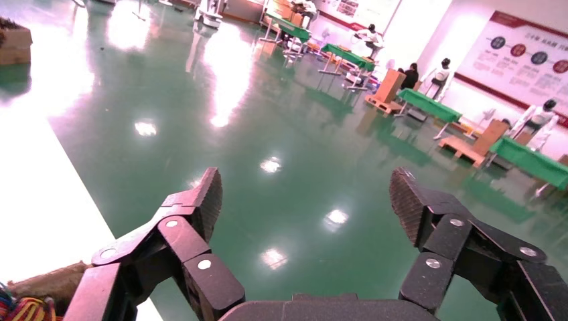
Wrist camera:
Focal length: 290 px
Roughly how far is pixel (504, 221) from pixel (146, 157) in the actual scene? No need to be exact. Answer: I'd say 4.11 m.
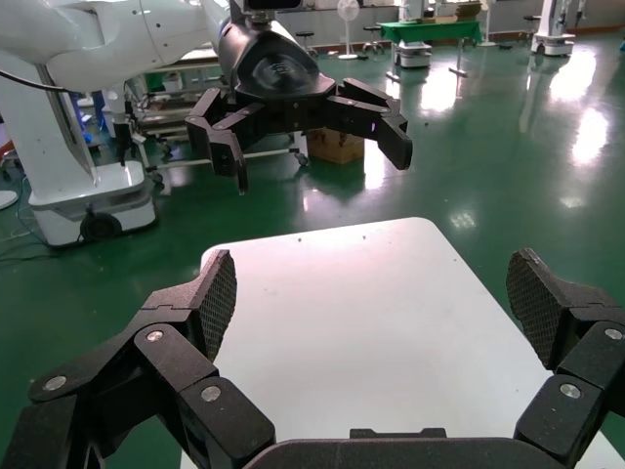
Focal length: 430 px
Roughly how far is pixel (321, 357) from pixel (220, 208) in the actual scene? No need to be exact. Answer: I'd say 1.97 m.
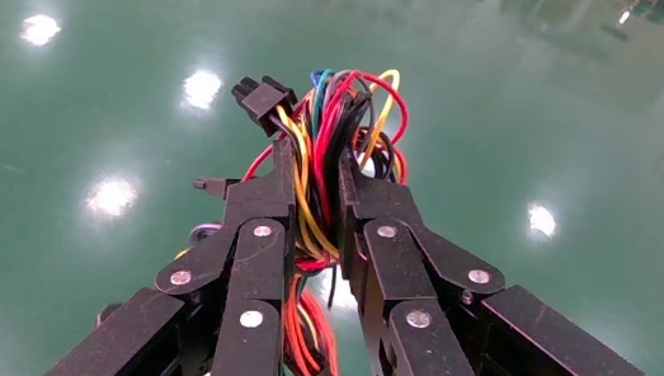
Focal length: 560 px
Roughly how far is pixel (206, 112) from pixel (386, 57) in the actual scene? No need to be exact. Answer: I'd say 1.26 m.
